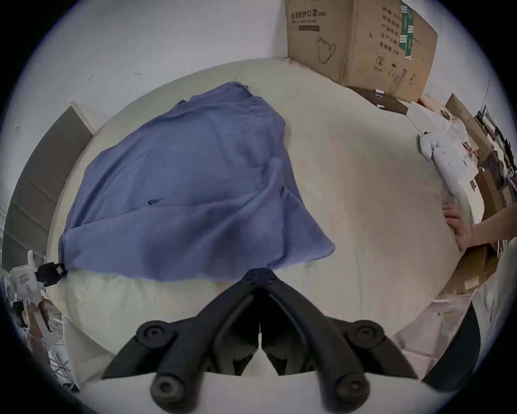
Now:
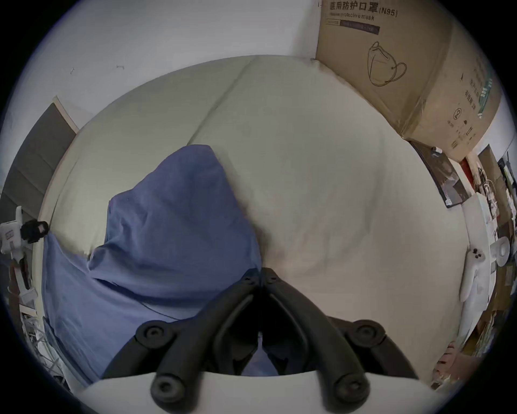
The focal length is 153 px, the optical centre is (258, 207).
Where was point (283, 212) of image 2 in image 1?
[269, 101]
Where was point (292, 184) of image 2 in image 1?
[272, 96]
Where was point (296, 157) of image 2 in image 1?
[273, 91]
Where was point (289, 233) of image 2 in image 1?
[272, 105]
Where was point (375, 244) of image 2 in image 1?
[314, 107]
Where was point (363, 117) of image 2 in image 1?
[312, 79]
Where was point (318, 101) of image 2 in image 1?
[284, 76]
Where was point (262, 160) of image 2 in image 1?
[258, 93]
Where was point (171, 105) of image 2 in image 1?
[200, 87]
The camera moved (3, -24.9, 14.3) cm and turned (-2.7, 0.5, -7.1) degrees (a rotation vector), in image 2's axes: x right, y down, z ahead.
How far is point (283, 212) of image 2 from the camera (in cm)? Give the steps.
Same point in image 1: (269, 101)
Lens distortion: too large to triangulate
Depth by eye: about 13.6 cm
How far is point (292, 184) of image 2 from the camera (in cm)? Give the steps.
Same point in image 1: (272, 96)
Lens distortion: too large to triangulate
Depth by eye: about 14.9 cm
